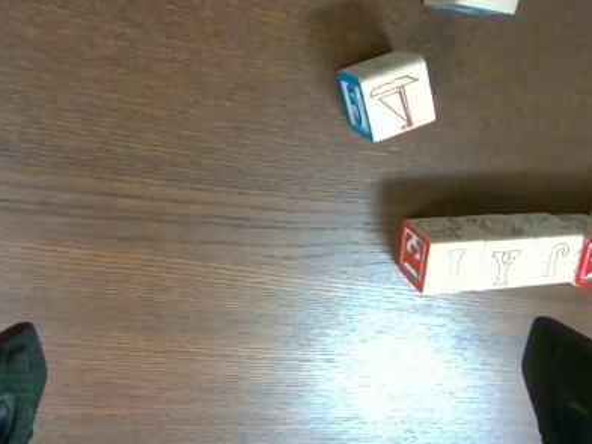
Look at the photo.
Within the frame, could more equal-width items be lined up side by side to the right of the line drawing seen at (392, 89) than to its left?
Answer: no
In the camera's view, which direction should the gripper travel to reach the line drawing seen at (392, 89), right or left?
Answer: right
